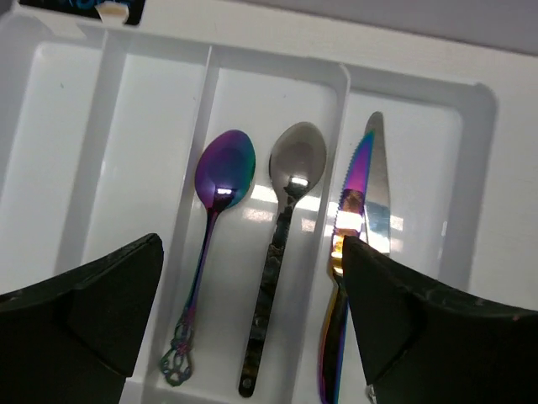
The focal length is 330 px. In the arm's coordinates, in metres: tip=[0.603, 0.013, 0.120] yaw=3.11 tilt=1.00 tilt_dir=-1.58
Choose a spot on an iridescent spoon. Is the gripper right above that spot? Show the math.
Iridescent spoon: at (227, 164)
Going straight down, the gripper lands at: (260, 242)
Gap right in the image ~ -0.024 m
Gap up in the image ~ 0.057 m
Image right, in the arm's axes = (cos(yaw), sin(yaw)) = (cos(3.11), sin(3.11)) = (-1.000, 0.032)
Image up, in the arm's axes = (-sin(yaw), cos(yaw)) = (-0.032, -1.000)
Move = gap right * image right + gap up * image up = -0.024 * (-1.000, 0.032) + 0.057 * (-0.032, -1.000) = (0.022, -0.058) m
Goal = tip + move = (0.603, 0.013) + (0.022, -0.058) = (0.625, -0.045) m
Distance to move = sqrt(0.022**2 + (-0.058)**2) = 0.062 m
Lined up (within 0.02 m)? 0.062 >= 0.02, so no
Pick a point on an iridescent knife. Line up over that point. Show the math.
Iridescent knife: at (350, 215)
Going straight down, the gripper lands at: (260, 242)
Gap right in the image ~ 0.068 m
Gap up in the image ~ 0.021 m
Image right, in the arm's axes = (cos(yaw), sin(yaw)) = (cos(3.11), sin(3.11)) = (-1.000, 0.032)
Image up, in the arm's axes = (-sin(yaw), cos(yaw)) = (-0.032, -1.000)
Move = gap right * image right + gap up * image up = 0.068 * (-1.000, 0.032) + 0.021 * (-0.032, -1.000) = (-0.069, -0.019) m
Goal = tip + move = (0.603, 0.013) + (-0.069, -0.019) = (0.534, -0.006) m
Distance to move = sqrt((-0.069)**2 + (-0.019)**2) = 0.072 m
Already lined up (within 0.02 m)? 0.072 >= 0.02, so no
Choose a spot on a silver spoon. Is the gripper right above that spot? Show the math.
Silver spoon: at (298, 159)
Going straight down, the gripper lands at: (260, 242)
Gap right in the image ~ 0.028 m
Gap up in the image ~ 0.062 m
Image right, in the arm's axes = (cos(yaw), sin(yaw)) = (cos(3.11), sin(3.11)) = (-1.000, 0.032)
Image up, in the arm's axes = (-sin(yaw), cos(yaw)) = (-0.032, -1.000)
Move = gap right * image right + gap up * image up = 0.028 * (-1.000, 0.032) + 0.062 * (-0.032, -1.000) = (-0.030, -0.061) m
Goal = tip + move = (0.603, 0.013) + (-0.030, -0.061) = (0.573, -0.048) m
Distance to move = sqrt((-0.030)**2 + (-0.061)**2) = 0.068 m
Lined up (within 0.02 m)? 0.068 >= 0.02, so no
